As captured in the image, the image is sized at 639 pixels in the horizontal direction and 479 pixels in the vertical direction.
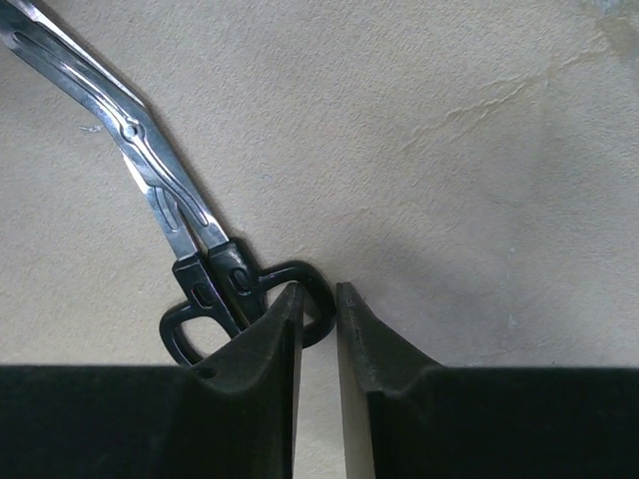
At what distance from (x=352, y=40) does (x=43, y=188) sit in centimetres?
10.9

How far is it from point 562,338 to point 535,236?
4.3cm

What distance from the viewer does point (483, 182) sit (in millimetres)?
136

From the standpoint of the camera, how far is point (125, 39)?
0.412ft

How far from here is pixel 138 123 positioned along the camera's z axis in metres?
0.134

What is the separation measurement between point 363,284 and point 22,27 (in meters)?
0.129

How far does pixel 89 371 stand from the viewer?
35mm

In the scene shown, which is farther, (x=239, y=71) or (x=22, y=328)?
(x=22, y=328)

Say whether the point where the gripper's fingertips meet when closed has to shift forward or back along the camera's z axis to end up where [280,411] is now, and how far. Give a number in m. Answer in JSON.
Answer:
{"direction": "back", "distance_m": 0.068}

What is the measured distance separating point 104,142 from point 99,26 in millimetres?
33

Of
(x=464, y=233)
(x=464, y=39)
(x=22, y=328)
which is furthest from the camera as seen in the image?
(x=22, y=328)

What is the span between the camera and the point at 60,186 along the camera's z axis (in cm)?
14.2

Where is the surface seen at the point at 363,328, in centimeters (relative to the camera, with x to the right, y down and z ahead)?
(1.0, 2.1, 10.0)

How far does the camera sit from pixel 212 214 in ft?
0.469

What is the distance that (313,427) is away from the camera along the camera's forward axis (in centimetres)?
17.5

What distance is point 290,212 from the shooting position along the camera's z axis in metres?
0.142

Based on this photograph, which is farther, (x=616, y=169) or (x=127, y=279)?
(x=127, y=279)

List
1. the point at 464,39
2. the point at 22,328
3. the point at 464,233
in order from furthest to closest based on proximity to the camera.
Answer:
the point at 22,328 → the point at 464,233 → the point at 464,39

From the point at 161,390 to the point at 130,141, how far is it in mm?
119

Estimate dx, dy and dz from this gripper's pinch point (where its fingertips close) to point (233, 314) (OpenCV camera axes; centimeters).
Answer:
(-3.0, 0.9, 0.2)

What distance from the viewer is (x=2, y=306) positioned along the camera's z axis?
0.524 ft

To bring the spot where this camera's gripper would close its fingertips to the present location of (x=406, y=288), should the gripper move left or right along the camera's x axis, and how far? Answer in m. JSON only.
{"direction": "right", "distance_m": 0.031}

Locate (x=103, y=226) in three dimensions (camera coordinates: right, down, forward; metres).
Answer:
(-0.073, -0.004, 0.147)

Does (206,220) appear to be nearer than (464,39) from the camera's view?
No

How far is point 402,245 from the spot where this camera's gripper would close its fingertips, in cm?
3.2

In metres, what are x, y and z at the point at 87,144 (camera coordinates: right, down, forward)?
(-0.073, -0.030, 0.137)

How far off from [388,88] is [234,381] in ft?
0.313
